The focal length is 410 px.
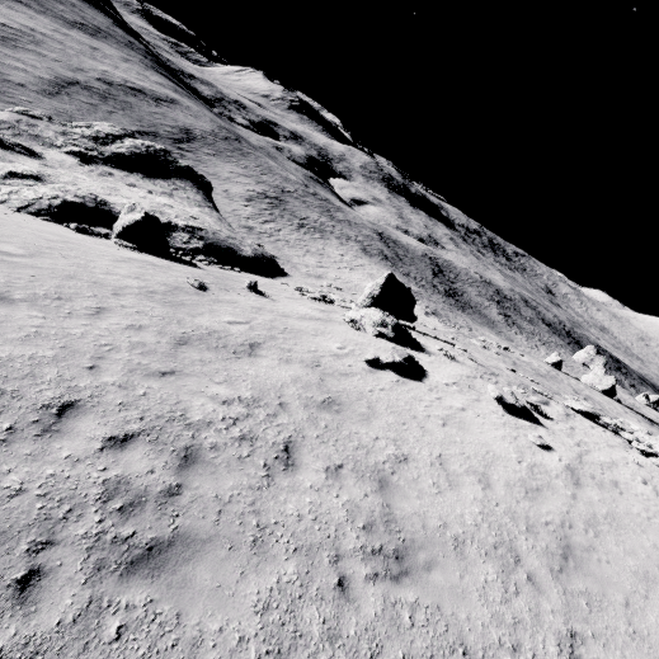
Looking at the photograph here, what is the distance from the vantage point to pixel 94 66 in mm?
72634

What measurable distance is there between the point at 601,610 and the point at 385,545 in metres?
4.49

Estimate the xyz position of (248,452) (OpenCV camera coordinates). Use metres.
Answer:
(-1.57, 2.32, 7.71)

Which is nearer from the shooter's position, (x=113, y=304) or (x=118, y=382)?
(x=118, y=382)

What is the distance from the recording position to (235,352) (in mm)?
11103

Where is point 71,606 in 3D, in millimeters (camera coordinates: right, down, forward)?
(-2795, 2984, 4319)

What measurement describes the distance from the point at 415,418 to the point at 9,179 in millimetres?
24264

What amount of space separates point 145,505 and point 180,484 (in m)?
0.68

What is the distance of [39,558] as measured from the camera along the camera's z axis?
14.8 ft

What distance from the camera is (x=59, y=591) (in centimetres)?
437

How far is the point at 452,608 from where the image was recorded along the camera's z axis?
272 inches

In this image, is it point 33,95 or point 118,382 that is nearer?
point 118,382

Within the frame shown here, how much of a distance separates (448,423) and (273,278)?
2008 centimetres

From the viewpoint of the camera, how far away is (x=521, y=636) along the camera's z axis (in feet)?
23.2

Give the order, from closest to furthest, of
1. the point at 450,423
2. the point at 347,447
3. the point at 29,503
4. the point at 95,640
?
1. the point at 95,640
2. the point at 29,503
3. the point at 347,447
4. the point at 450,423

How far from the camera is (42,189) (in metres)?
19.1

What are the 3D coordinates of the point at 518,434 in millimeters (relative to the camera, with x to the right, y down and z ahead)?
(5679, 3170, 12959)

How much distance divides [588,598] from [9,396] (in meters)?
11.0

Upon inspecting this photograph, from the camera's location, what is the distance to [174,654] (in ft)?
14.7

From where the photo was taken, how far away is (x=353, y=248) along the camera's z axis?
65.2 metres

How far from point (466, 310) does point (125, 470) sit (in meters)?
77.6

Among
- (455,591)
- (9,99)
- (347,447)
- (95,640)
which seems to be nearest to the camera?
(95,640)
